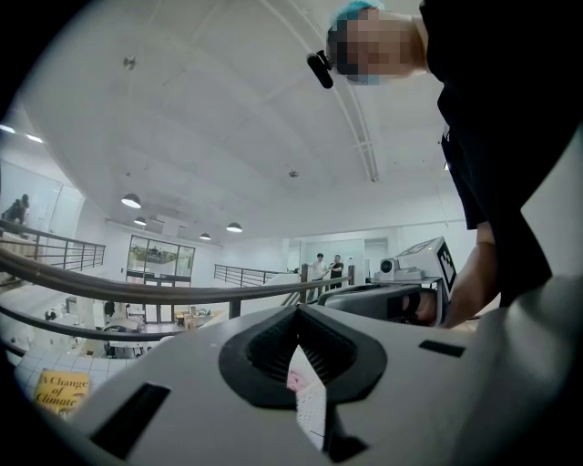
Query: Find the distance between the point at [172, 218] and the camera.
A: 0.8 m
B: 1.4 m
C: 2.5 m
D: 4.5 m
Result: D
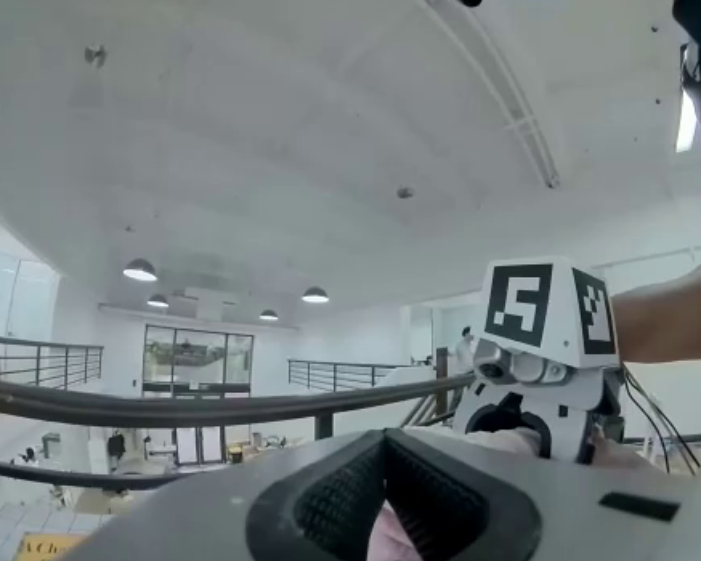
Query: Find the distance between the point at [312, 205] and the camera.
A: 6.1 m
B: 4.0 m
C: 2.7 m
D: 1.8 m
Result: B
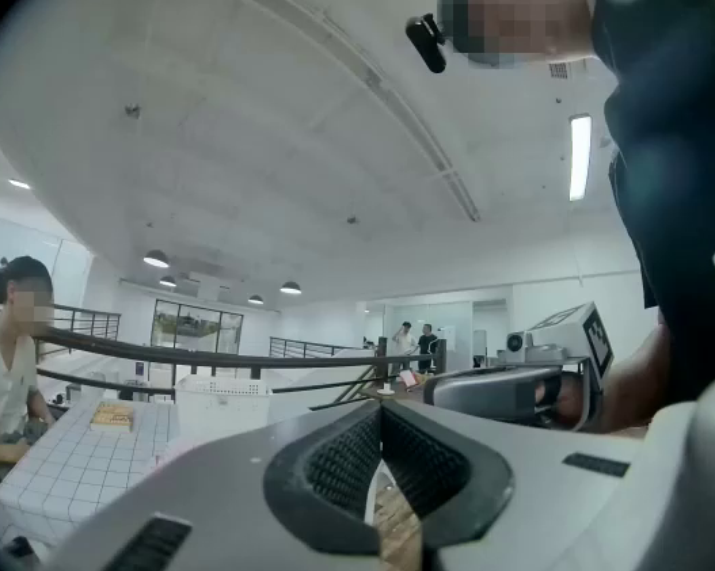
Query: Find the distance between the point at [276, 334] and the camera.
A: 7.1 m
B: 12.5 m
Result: A
